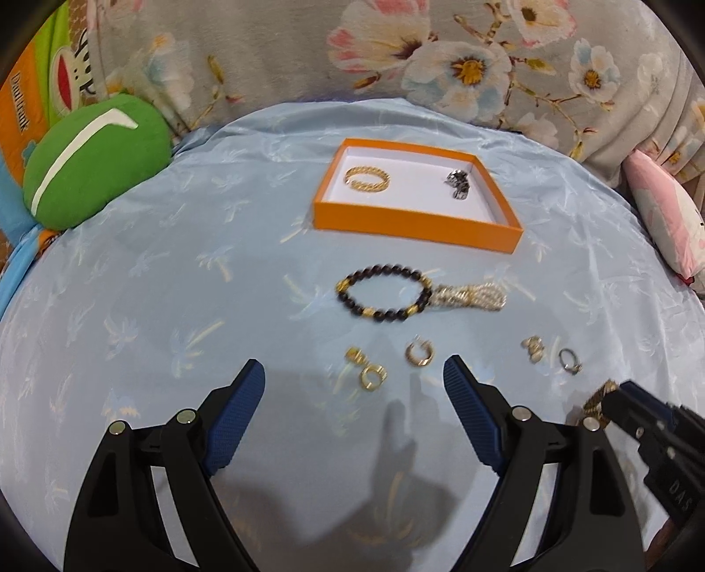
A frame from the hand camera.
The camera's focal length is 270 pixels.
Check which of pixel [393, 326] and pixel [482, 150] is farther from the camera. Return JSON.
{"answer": "pixel [482, 150]"}
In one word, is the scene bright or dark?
Bright
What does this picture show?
Black gripper fingers with blue pads are held over a pale blue patterned sheet where small pieces of jewelry are spread out near an orange-rimmed box.
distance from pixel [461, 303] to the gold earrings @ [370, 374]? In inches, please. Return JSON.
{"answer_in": 3.6}
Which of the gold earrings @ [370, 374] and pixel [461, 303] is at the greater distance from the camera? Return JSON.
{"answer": "pixel [461, 303]"}
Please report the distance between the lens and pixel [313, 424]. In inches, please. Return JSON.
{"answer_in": 5.3}
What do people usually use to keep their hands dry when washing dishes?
Rubber gloves
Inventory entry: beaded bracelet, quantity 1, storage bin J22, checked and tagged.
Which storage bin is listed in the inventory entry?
Bin J22
